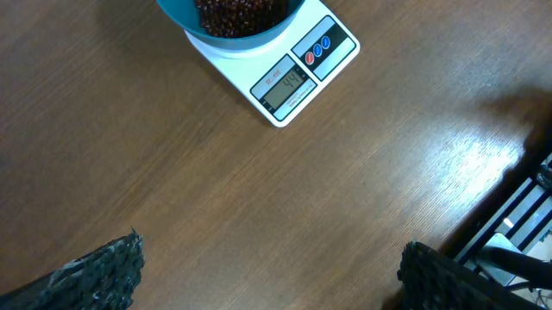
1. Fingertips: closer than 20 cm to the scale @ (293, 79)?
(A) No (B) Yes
A
